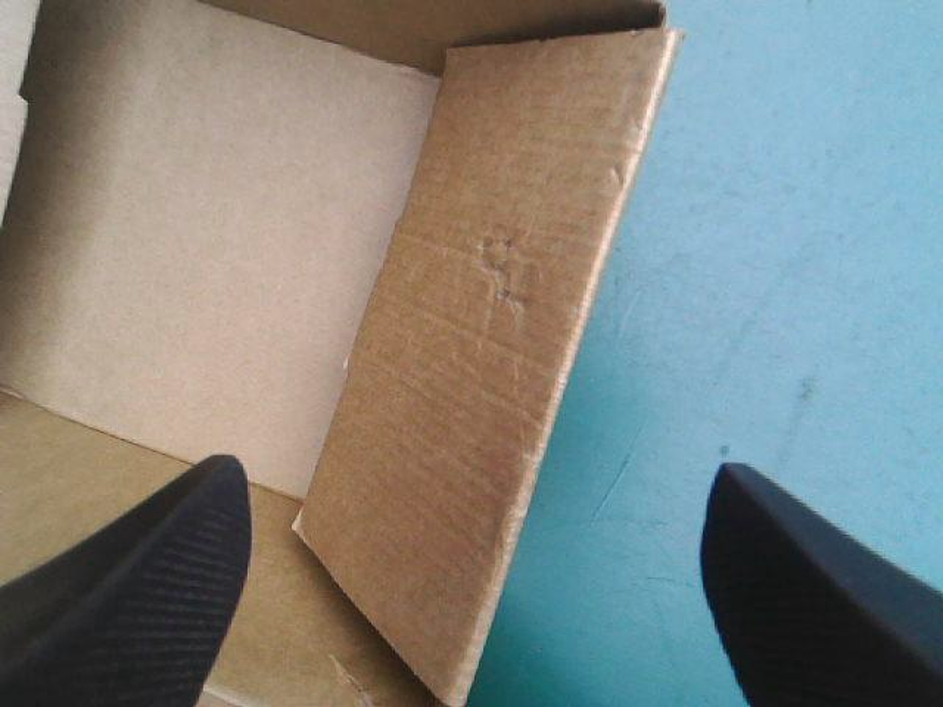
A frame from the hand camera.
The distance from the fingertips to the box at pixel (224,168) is 22.3 cm.
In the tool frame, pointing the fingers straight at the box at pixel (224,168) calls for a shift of 10.2 cm to the left and 2.5 cm up.
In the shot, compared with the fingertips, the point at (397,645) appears lower.
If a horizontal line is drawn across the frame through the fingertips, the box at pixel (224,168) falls above it.
